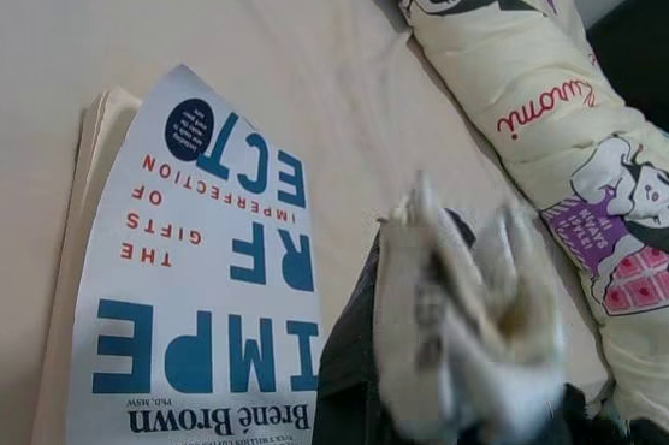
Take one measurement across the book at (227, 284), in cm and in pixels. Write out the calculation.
True size ≈ 14.3 cm
Edge pixels: (60, 266), (318, 295)
Size in pixels = √((318 − 60)² + (295 − 266)²) = 260 px
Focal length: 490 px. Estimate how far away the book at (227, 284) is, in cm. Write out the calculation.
Depth = focal length × true size ÷ size in pixels = 490 × 14.3 ÷ 260 = 26.9 cm
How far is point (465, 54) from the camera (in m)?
0.568
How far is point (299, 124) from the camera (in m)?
0.394
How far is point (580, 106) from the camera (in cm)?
58.1
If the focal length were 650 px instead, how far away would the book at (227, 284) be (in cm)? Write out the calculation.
Depth = focal length × true size ÷ size in pixels = 650 × 14.3 ÷ 260 = 35.8 cm
